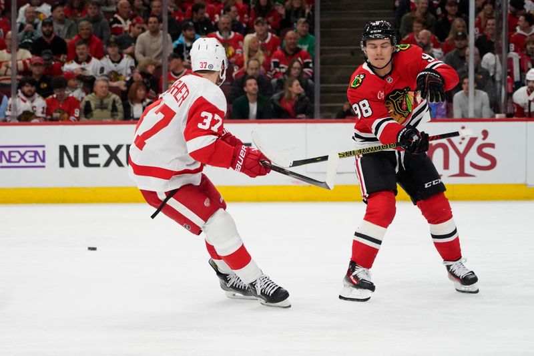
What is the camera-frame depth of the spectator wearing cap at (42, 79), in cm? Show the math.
Edges: (32, 56), (47, 96)
True span across the line of sight ≈ 40.7 cm
Span in the image = √((47 − 32)² + (96 − 56)²) = 43 px
Focal length ≈ 1500 px
Distance = focal length × true span / span in the image = 1500 × 40.7 / 43 = 1419.8 cm
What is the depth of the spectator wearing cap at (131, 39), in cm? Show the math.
Edges: (138, 17), (122, 52)
True span across the line of sight ≈ 37.7 cm
Span in the image = √((138 − 122)² + (52 − 17)²) = 38 px
Distance = focal length × true span / span in the image = 1500 × 37.7 / 38 = 1488.2 cm
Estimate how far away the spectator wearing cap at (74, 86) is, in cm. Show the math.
Edges: (73, 73), (80, 101)
True span across the line of sight ≈ 27.0 cm
Span in the image = √((80 − 73)² + (101 − 73)²) = 29 px
Distance = focal length × true span / span in the image = 1500 × 27.0 / 29 = 1396.6 cm
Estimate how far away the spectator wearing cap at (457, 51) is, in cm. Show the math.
Edges: (466, 34), (449, 65)
True span across the line of sight ≈ 32.1 cm
Span in the image = √((466 − 449)² + (65 − 34)²) = 35 px
Distance = focal length × true span / span in the image = 1500 × 32.1 / 35 = 1375.7 cm
